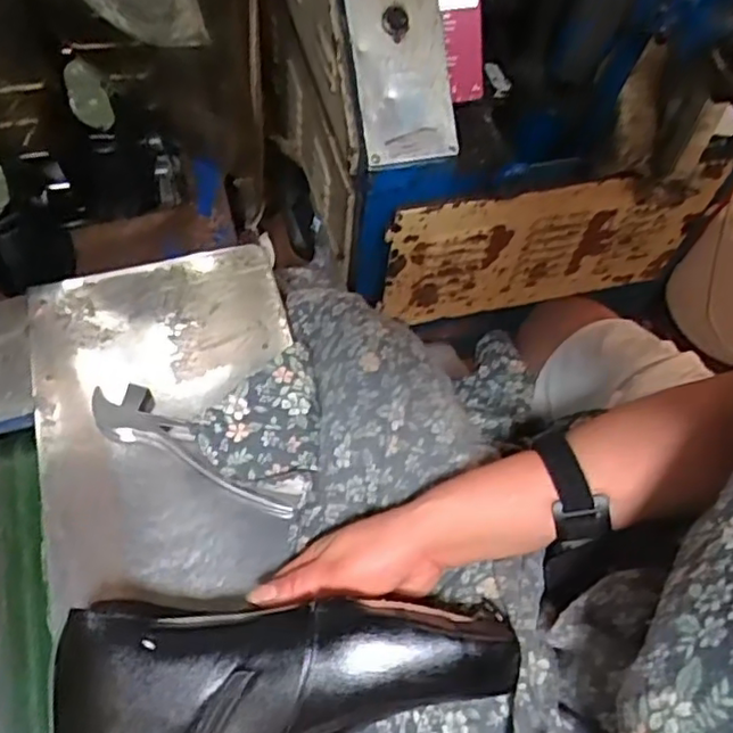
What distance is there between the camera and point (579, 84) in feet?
3.616

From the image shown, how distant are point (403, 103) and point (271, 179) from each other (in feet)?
1.265

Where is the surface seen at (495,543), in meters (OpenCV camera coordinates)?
(0.086, 0.118, 0.476)

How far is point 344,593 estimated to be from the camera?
0.460 meters

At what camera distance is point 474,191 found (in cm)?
106.1

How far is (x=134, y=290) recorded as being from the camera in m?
0.671

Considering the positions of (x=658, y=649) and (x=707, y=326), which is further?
(x=707, y=326)

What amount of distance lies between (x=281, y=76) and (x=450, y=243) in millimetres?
497

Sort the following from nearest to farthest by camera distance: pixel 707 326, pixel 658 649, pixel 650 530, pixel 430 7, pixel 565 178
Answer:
1. pixel 658 649
2. pixel 650 530
3. pixel 430 7
4. pixel 565 178
5. pixel 707 326

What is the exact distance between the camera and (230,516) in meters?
0.564

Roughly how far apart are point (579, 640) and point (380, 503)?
0.585 feet

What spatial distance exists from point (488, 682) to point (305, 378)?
11.68 inches

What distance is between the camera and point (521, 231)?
116.5 cm

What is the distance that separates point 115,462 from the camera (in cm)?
58.1

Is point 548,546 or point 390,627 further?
point 548,546

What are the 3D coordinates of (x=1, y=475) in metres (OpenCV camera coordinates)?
(-0.304, 0.091, 0.596)

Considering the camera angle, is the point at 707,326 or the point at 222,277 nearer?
the point at 222,277

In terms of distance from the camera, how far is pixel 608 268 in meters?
1.339

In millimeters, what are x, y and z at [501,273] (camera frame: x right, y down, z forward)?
(237, -163, 1253)

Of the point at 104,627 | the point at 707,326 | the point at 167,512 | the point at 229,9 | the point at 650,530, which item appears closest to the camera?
the point at 104,627

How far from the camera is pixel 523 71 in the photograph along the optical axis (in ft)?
3.662

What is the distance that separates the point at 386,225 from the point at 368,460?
594 mm

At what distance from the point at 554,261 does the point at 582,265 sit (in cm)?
7.5
